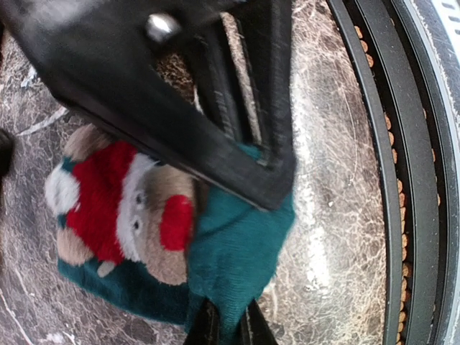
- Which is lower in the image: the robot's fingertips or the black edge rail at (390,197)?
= the robot's fingertips
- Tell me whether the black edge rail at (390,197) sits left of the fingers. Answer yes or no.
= no
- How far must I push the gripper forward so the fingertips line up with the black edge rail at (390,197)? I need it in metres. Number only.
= 0.025
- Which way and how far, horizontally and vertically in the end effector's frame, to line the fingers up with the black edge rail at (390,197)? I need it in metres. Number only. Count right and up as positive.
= [0.078, 0.033]
